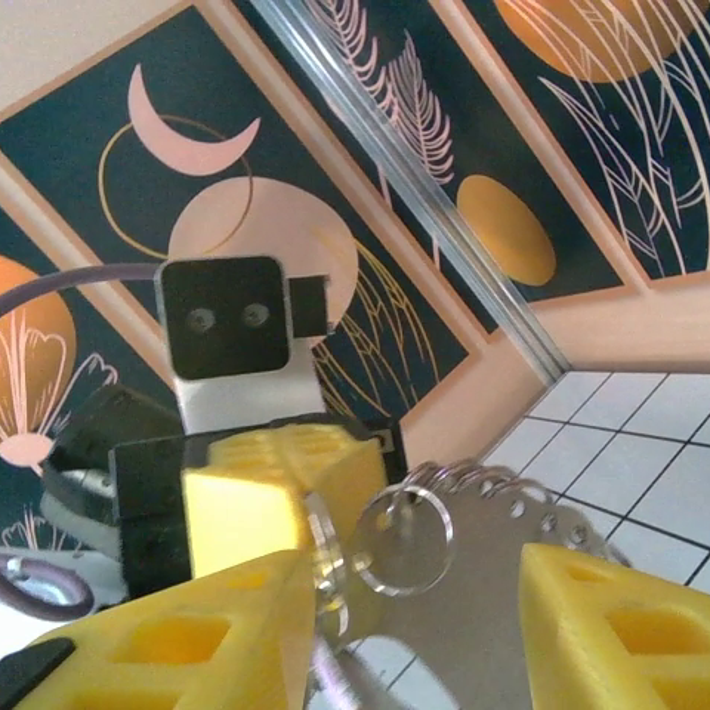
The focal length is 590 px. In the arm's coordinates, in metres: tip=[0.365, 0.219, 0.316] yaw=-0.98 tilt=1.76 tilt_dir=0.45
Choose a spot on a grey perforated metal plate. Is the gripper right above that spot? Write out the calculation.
Grey perforated metal plate: at (481, 599)
Spot straight below the gripper: below the image
Gap right in the image ≈ -0.001 m
Gap up in the image ≈ 0.021 m
Image right, in the arm's axes = (cos(yaw), sin(yaw)) = (cos(-0.98), sin(-0.98)) = (0.557, -0.830)
Image up, in the arm's axes = (-sin(yaw), cos(yaw)) = (0.830, 0.557)
Move = gap right × image right + gap up × image up = -0.001 × (0.557, -0.830) + 0.021 × (0.830, 0.557) = (0.017, 0.013) m
Target = tip + move = (0.365, 0.219) + (0.017, 0.013) = (0.382, 0.232) m
Distance to move = √(0.017² + 0.013²) = 0.021 m
Lined up (within 0.02 m)? 0.021 ≥ 0.02, so no
